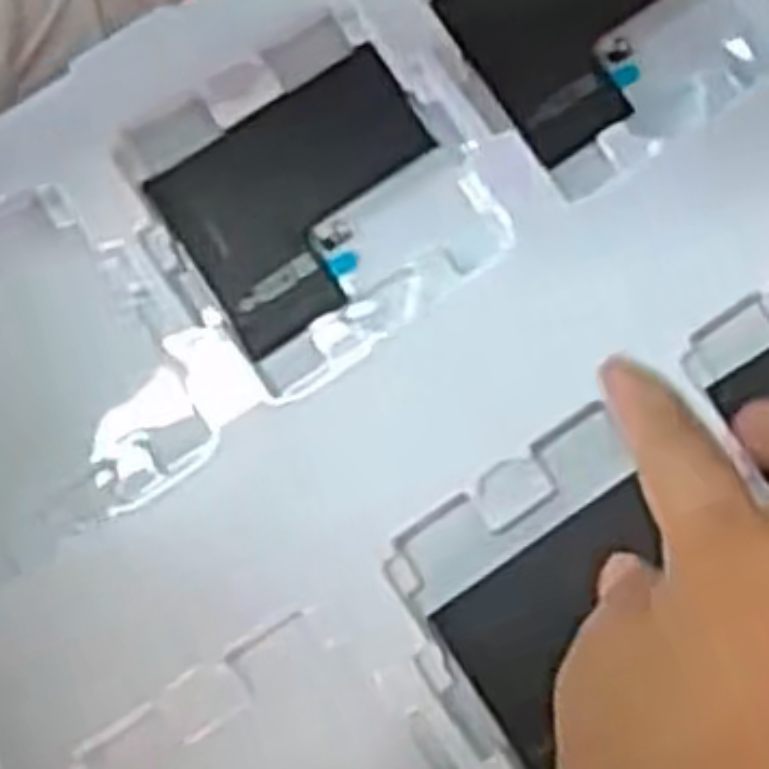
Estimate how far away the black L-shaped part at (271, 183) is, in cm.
43.2
